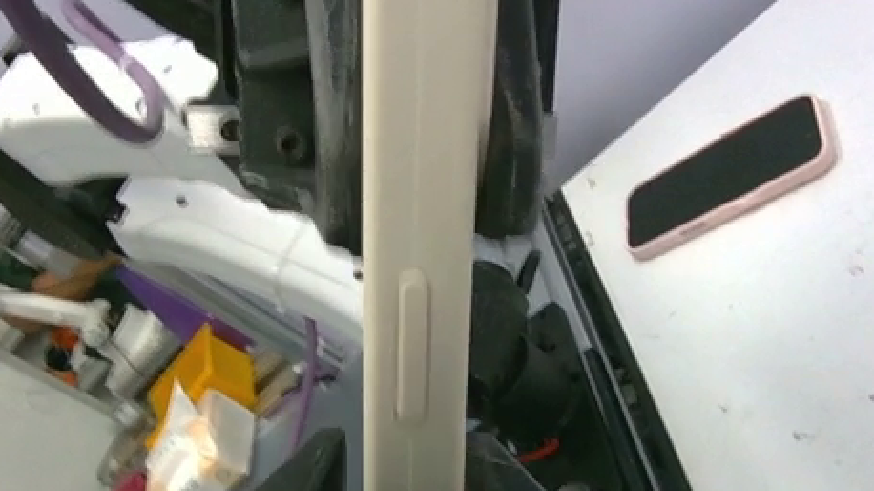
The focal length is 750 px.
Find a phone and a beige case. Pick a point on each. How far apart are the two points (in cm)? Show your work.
Phone: pixel (785, 149), depth ≈ 49.2 cm
Beige case: pixel (827, 159), depth ≈ 46.9 cm
Gap across the image ≈ 1.9 cm
Depth gap = 49.2 - 46.9 = 2.3 cm
Total distance = sqrt(gap across the image^2 + depth gap^2) = sqrt(1.9^2 + 2.3^2) = 3.0 cm
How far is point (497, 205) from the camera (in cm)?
8.6
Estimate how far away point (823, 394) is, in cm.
39.7
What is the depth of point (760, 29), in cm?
59.6
